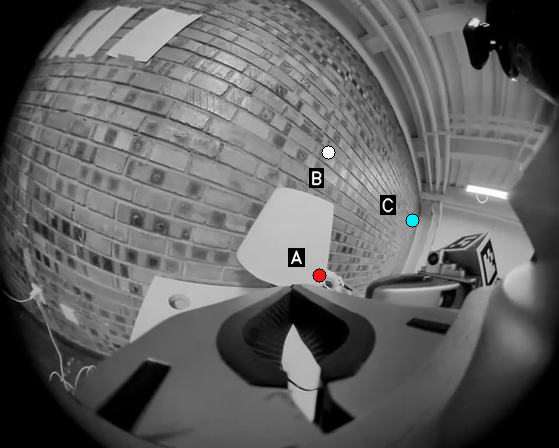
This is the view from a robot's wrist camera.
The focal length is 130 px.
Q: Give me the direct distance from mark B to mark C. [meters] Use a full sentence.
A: The distance of mark B from mark C is about 2.537 m.
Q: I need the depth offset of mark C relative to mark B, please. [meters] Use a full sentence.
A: Compared with mark B, mark C is farther from the lens by 1.405 m.
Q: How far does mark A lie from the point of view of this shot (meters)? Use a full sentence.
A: From the lens, mark A is about 0.243 m away.
